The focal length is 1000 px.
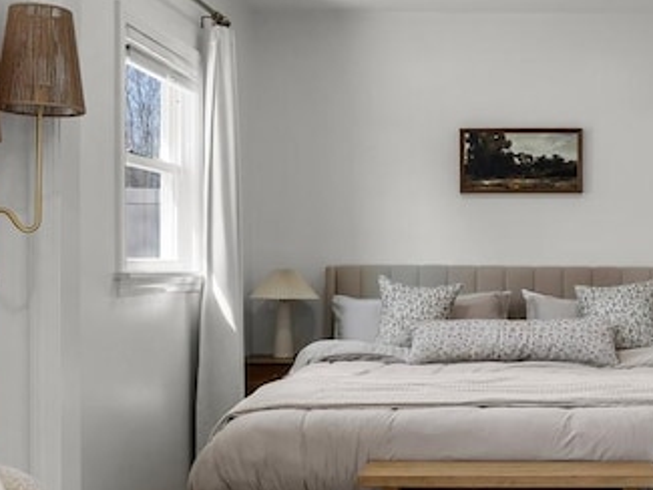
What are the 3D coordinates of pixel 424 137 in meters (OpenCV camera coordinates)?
(0.57, -0.62, 5.78)

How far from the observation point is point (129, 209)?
4492 millimetres

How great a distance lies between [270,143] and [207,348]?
147 centimetres

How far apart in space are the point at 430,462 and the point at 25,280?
4.96ft

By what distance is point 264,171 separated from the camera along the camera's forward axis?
5901 millimetres

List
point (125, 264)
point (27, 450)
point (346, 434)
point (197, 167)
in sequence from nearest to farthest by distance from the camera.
point (27, 450), point (346, 434), point (125, 264), point (197, 167)

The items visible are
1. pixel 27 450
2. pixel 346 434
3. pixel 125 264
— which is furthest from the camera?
pixel 125 264

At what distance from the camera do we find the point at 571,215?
5.67m

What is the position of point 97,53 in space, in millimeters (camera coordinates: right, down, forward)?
(-886, -748, 4014)

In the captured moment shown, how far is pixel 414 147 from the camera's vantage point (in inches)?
228

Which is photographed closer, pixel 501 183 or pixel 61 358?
pixel 61 358

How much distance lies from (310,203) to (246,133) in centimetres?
55

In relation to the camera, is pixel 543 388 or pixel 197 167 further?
pixel 197 167

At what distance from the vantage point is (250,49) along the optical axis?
5.81m

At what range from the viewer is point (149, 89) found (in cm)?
471

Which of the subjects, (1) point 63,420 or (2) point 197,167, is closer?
(1) point 63,420

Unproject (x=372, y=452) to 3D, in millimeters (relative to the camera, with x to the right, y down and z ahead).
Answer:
(164, 735, 3534)

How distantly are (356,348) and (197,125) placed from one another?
1.38 meters

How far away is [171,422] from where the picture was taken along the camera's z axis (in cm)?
480

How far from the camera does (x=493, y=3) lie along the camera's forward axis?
216 inches

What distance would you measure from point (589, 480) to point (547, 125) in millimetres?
2912

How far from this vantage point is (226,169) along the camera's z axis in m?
5.15

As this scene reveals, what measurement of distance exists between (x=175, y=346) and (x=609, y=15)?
120 inches
